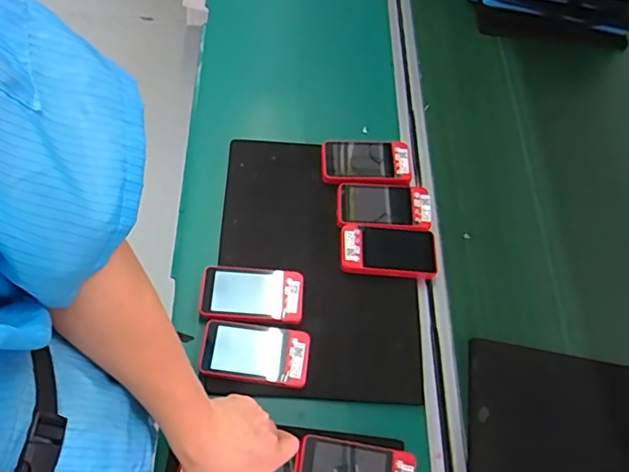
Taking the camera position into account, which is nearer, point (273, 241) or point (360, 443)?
point (360, 443)

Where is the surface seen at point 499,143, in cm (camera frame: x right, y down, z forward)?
(25.8, -12.9, 75.3)

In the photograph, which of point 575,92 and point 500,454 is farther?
point 575,92

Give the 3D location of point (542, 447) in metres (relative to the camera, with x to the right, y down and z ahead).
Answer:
(0.252, 0.235, 0.602)

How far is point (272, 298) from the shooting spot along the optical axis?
62.0cm

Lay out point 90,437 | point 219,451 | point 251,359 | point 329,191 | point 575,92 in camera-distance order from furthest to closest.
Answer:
1. point 575,92
2. point 329,191
3. point 251,359
4. point 219,451
5. point 90,437

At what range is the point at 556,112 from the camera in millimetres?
1122

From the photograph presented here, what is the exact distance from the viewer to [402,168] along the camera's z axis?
732 millimetres

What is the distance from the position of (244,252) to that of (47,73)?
0.40 meters

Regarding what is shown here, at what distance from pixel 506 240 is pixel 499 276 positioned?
0.05 m

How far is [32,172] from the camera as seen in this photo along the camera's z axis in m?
0.26

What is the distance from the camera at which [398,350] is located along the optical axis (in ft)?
2.06

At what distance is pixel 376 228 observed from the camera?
0.68m

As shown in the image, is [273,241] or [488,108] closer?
[273,241]

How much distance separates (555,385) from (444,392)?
0.13 m

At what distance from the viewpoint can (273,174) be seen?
715mm

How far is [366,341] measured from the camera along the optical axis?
2.064 ft

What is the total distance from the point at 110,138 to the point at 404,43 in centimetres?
68.8

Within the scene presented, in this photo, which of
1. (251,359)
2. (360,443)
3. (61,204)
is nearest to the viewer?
(61,204)

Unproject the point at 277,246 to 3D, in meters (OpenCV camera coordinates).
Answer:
(-0.048, 0.014, 0.672)

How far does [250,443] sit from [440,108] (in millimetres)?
572

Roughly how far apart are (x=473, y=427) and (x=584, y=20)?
70.1cm

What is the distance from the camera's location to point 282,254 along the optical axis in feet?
2.19
